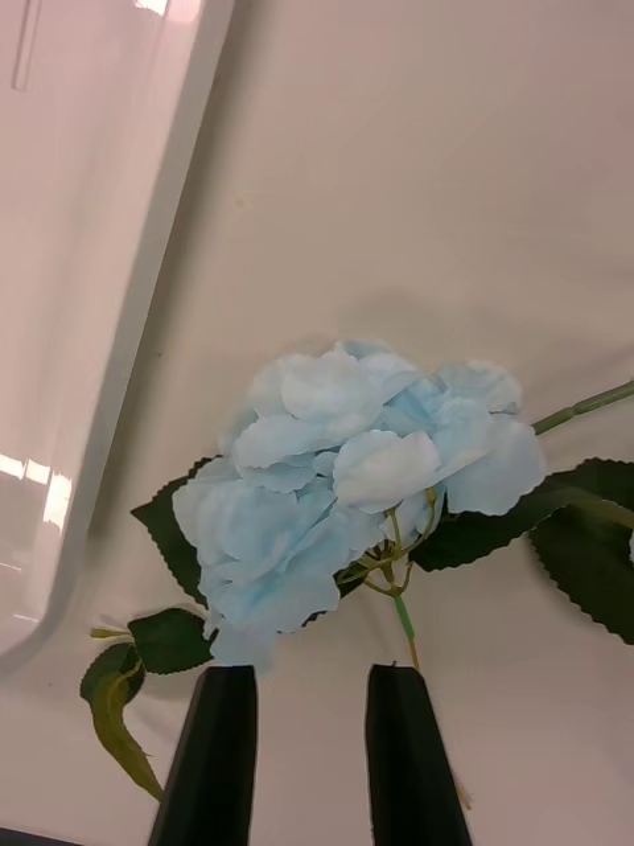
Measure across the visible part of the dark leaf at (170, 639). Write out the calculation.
Real size ≈ 3.2 cm
Opposite edges: (161, 611), (180, 670)
Size in pixels = sqrt((180 - 161)^2 + (670 - 611)^2) = 62 px
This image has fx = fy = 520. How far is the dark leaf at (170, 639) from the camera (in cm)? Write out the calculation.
Depth = focal length * real size / size in pixels = 520 * 3.2 / 62 = 26.8 cm
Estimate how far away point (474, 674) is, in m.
0.295
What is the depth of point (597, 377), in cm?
25.0
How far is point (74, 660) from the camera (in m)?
0.289
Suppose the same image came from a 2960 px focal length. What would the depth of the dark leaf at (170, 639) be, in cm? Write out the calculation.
Depth = focal length * real size / size in pixels = 2960 * 3.2 / 62 = 152.8 cm
